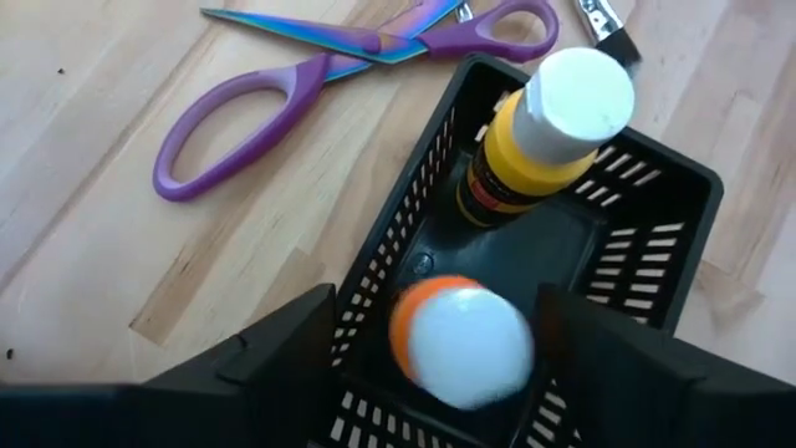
Which way, left or right, should you tell someone standing in front of the camera and facing it to turn so the yellow bottle near <540, 137> is straight ahead? Left.
Would turning the camera left swing it away from or toward the yellow bottle near <540, 137>? Away from.
